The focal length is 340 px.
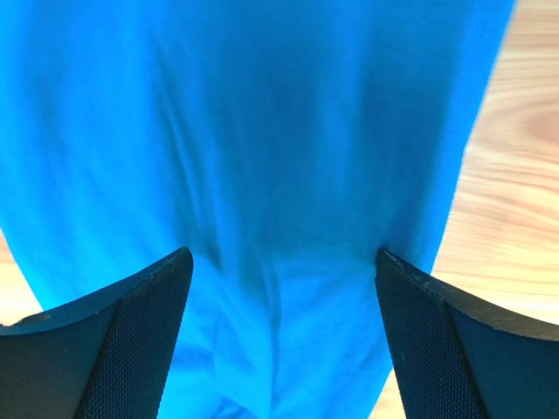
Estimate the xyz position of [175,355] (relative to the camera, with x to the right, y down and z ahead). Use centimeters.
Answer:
(-6.1, 8.0, 18.8)

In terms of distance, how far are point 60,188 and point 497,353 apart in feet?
0.543

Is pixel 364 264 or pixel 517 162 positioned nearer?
pixel 517 162

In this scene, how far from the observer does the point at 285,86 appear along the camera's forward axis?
0.116 m

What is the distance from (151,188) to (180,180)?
14 millimetres

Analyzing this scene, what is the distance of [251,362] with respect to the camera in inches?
7.21

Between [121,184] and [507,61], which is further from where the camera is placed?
[121,184]

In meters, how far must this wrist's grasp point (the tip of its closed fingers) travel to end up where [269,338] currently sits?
0.050

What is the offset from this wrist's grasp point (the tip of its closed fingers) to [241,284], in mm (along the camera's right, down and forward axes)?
(-19, 13, 8)

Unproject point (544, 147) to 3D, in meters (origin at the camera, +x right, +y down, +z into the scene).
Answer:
(0.092, -0.023, 0.120)

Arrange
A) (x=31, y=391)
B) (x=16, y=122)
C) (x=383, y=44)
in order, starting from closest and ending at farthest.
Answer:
(x=31, y=391), (x=383, y=44), (x=16, y=122)

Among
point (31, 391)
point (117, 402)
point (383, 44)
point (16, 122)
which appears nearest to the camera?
point (31, 391)

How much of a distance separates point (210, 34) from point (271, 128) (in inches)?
1.44

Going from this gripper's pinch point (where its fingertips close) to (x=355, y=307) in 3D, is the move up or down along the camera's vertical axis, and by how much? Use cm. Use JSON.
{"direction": "down", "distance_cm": 2.5}

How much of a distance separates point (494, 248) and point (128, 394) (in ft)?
0.475

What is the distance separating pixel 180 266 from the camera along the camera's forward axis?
0.132m

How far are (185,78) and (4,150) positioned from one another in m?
0.087

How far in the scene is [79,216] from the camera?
0.153 metres

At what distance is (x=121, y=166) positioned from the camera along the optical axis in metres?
0.139

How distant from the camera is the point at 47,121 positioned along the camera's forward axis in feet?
0.434

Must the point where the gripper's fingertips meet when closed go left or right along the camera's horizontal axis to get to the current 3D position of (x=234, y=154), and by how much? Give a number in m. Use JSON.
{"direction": "left", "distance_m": 0.018}

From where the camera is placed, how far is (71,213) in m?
0.153

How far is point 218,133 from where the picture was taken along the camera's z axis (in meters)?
0.127

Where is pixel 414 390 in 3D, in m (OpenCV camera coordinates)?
(0.040, 0.055, 0.104)

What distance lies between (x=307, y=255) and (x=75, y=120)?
10.7cm

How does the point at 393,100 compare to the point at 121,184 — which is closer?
the point at 393,100

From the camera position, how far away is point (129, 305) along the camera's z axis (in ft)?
0.294
